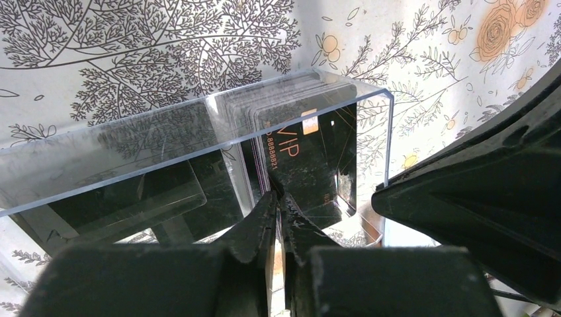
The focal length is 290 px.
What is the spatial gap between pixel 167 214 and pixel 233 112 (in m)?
0.069

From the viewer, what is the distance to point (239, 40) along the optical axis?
0.481 feet

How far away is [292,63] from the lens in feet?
0.537

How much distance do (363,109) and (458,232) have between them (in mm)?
105

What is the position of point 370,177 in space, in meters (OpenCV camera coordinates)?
(0.074, 0.013, 0.236)

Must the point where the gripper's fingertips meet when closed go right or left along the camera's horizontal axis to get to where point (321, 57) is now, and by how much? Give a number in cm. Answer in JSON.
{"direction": "right", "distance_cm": 2.6}

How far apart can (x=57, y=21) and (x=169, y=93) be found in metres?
0.050

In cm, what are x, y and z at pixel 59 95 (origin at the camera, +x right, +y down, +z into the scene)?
(-10.0, -3.0, 12.6)

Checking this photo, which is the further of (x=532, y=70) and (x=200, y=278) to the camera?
(x=532, y=70)

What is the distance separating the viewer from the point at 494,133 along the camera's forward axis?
10.6 cm

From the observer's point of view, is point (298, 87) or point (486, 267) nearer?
point (486, 267)

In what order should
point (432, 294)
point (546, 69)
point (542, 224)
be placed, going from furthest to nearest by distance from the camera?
point (546, 69)
point (542, 224)
point (432, 294)

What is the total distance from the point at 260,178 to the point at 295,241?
6.8cm

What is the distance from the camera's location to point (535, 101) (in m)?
0.092

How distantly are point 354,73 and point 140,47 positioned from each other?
12.5 centimetres

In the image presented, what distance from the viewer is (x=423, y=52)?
0.200 metres

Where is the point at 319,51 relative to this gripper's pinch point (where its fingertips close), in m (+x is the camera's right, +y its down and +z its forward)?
(0.024, -0.084, 0.018)

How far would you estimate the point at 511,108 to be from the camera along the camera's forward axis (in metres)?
0.109

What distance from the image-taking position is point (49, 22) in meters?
0.114

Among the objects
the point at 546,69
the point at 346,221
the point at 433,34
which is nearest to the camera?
the point at 433,34

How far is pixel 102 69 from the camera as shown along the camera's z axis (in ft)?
0.419

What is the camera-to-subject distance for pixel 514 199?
0.335 feet

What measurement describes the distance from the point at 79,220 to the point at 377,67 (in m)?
0.195

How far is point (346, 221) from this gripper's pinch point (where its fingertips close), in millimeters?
120

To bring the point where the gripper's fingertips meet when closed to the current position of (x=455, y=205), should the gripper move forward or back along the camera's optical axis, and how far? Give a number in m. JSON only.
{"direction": "back", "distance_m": 0.032}

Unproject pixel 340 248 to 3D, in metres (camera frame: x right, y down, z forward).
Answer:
(0.007, 0.010, 0.034)

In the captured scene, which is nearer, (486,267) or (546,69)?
(486,267)
